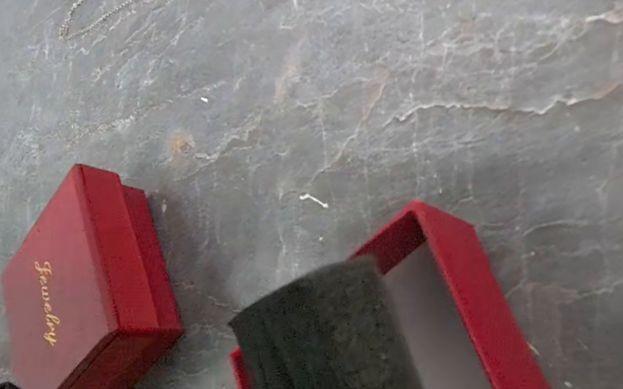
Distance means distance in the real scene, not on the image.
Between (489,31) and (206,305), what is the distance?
155 millimetres

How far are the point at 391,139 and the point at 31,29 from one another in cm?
35.7

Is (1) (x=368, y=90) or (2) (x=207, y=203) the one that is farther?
(2) (x=207, y=203)

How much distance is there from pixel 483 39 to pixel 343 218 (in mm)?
72

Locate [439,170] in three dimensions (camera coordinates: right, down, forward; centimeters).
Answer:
(4.1, -0.7, 16.2)

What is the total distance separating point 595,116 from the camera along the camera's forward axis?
131 mm

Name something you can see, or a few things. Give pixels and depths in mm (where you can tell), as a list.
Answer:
- closed red box [87, 294]: 229 mm
- open red jewelry box [500, 326]

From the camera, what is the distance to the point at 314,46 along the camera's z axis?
21.5 centimetres

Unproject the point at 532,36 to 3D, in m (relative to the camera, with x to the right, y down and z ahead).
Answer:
(0.066, -0.043, 0.149)

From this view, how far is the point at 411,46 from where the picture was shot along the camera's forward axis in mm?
181

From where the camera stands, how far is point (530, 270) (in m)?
0.133

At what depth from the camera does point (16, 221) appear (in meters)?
0.399

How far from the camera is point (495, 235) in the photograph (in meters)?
0.143

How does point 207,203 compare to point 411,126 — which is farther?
point 207,203

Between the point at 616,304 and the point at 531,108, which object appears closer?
the point at 616,304

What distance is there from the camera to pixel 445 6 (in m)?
0.174

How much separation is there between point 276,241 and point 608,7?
0.448ft

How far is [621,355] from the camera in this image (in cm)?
11.2
